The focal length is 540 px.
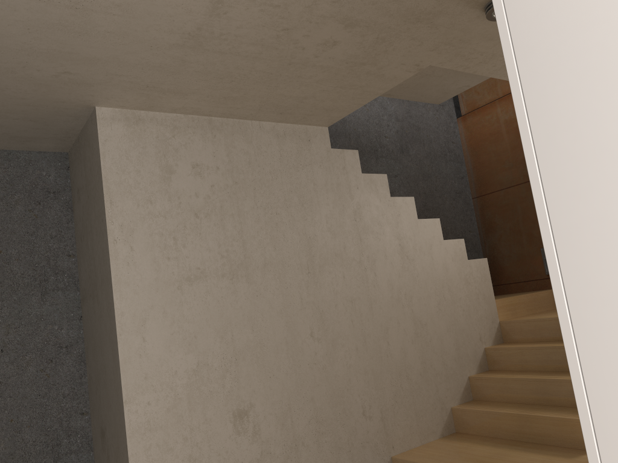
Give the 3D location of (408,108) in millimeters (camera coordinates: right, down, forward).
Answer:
(1038, -1284, 5594)

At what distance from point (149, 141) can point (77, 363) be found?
1.48 m

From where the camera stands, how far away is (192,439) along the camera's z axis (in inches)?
114

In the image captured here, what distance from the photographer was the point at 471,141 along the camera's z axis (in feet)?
19.2

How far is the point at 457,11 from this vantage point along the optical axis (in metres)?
2.50

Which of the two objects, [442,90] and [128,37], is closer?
[128,37]

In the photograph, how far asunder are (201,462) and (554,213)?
2.57 m

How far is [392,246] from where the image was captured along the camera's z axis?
3.98m

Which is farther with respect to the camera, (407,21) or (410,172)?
(410,172)

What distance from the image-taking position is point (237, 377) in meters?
3.10

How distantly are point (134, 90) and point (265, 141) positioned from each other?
96cm

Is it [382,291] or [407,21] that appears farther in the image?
[382,291]

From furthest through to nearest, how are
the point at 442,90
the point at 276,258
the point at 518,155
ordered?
the point at 518,155 > the point at 442,90 > the point at 276,258

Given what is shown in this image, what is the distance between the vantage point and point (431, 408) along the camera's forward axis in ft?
12.7

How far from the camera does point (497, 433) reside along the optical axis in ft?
12.0

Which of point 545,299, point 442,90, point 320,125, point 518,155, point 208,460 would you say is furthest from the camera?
point 518,155

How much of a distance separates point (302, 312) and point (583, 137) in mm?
2713

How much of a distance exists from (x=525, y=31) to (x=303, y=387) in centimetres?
277

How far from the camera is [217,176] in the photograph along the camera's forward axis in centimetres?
329

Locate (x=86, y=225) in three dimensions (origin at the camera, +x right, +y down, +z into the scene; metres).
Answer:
(-1.35, -0.04, 3.24)

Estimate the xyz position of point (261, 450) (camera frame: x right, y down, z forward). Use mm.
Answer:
(-277, 1263, 3090)

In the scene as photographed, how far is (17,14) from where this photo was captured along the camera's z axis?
2042 mm

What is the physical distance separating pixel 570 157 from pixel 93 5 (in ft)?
6.17
